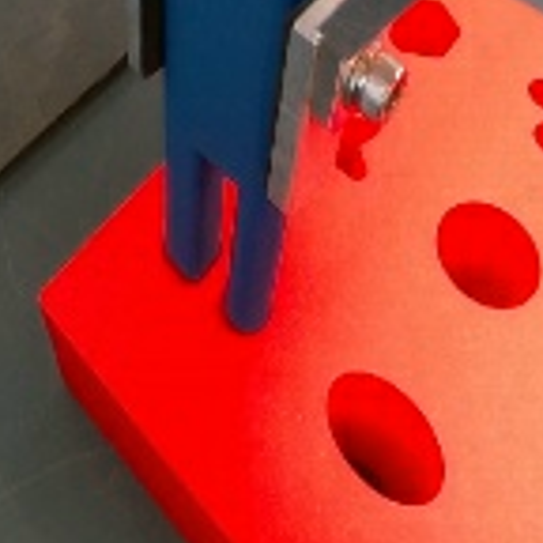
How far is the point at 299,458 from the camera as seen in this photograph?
182 millimetres

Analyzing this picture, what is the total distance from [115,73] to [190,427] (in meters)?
0.191

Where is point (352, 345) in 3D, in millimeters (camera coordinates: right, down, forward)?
(26, 18, 200)

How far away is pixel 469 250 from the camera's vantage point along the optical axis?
0.801 ft

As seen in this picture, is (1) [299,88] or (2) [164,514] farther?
(2) [164,514]

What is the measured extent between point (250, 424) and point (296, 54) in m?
0.099

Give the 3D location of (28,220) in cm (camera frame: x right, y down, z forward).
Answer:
(-11.6, -1.8, 26.8)

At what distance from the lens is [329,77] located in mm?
109

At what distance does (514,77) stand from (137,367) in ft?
0.608

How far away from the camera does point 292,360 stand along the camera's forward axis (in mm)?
195

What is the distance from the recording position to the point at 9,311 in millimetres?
247

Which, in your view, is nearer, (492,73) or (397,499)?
(397,499)

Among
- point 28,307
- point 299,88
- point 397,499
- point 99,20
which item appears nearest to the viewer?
point 299,88

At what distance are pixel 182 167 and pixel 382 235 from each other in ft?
0.280

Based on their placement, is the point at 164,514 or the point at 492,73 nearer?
the point at 164,514

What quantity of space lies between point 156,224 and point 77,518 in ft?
0.285

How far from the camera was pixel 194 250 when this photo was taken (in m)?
0.189

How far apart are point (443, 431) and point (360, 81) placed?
106 millimetres

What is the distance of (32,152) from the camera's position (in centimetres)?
28.7

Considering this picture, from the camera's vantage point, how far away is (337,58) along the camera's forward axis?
0.345ft

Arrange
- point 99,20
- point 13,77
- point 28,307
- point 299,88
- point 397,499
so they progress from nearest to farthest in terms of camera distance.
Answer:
point 299,88 < point 397,499 < point 28,307 < point 13,77 < point 99,20

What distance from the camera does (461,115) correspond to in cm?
25.0

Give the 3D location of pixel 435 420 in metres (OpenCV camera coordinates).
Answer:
(0.049, 0.034, 0.191)
